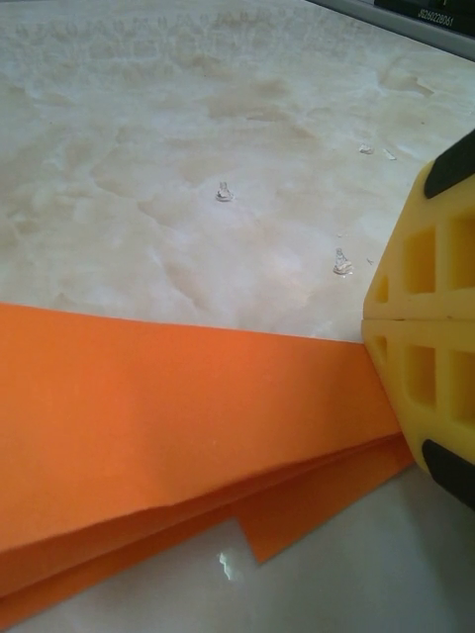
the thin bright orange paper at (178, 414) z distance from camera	3 inches.
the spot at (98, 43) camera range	11 inches.
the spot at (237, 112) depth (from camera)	8 inches.
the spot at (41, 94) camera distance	8 inches.
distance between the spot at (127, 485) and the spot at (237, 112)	7 inches.
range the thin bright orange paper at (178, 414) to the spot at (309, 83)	9 inches.
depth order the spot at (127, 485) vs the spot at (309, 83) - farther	The spot at (309, 83).
